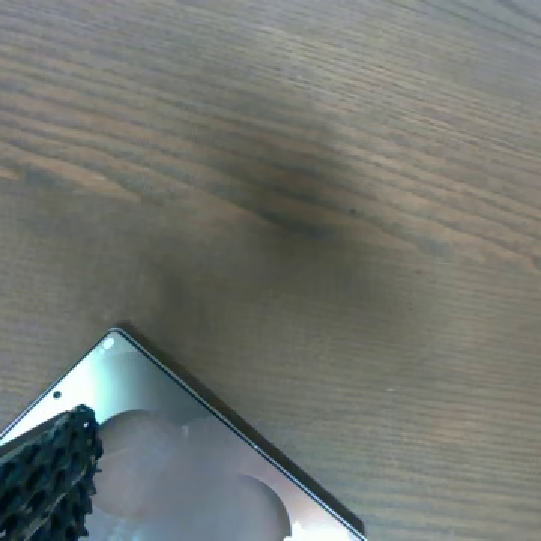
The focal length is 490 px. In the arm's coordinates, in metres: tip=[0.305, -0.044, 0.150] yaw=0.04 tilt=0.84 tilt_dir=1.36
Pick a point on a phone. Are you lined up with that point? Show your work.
Phone: pixel (194, 481)
Spot straight below the gripper: (252, 446)
Error right in the image ≈ -0.025 m
Error up in the image ≈ -0.016 m
Image right, in the arm's axes = (cos(yaw), sin(yaw)) = (cos(0.04), sin(0.04)) = (0.999, 0.040)
Image up, in the arm's axes = (-sin(yaw), cos(yaw)) = (-0.040, 0.999)
Move = error right × image right + error up × image up = -0.025 × (0.999, 0.040) + (-0.016) × (-0.040, 0.999) = (-0.024, -0.017) m
Goal = tip + move = (0.305, -0.044) + (-0.024, -0.017) = (0.281, -0.061) m
Length of the move = √((-0.024)² + (-0.017)²) = 0.029 m
Lined up (within 0.02 m)? 0.029 ≥ 0.02, so no
